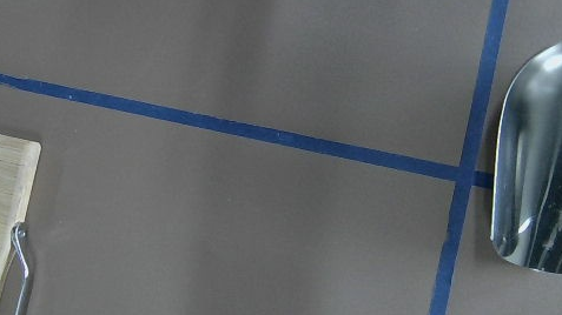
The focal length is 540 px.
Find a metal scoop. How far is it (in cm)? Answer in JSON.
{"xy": [543, 188], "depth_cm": 33.7}
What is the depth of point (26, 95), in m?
0.43
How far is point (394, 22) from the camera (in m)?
0.38
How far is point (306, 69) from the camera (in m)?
0.39
